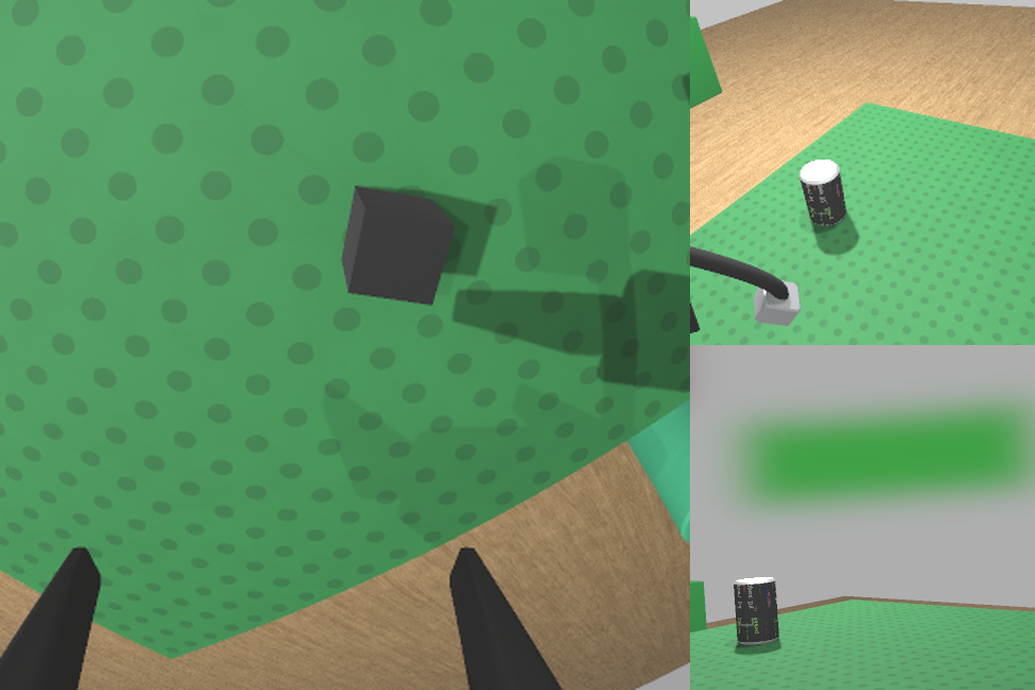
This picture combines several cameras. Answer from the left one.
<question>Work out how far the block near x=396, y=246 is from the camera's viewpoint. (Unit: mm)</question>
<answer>Approximately 184 millimetres</answer>
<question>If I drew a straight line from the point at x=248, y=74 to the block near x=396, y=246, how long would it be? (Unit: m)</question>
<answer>Approximately 0.086 metres</answer>
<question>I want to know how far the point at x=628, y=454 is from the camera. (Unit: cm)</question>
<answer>Approximately 138.8 centimetres</answer>
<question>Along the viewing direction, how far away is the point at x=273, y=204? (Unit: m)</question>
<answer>Approximately 0.205 metres</answer>
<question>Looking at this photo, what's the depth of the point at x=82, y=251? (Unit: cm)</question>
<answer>Approximately 20.6 centimetres</answer>
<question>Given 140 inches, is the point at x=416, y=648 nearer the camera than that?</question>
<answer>Yes</answer>
